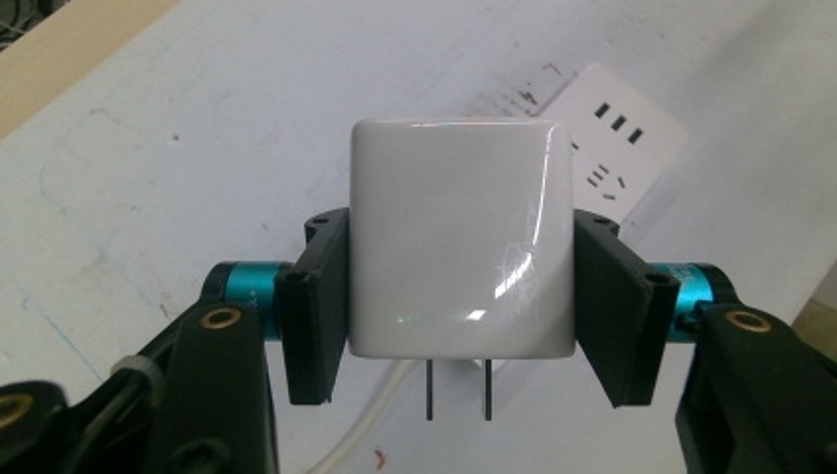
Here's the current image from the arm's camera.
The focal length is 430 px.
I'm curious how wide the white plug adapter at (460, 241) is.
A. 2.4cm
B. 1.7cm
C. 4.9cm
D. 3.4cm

C

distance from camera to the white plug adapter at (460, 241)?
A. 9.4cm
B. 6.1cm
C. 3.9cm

A

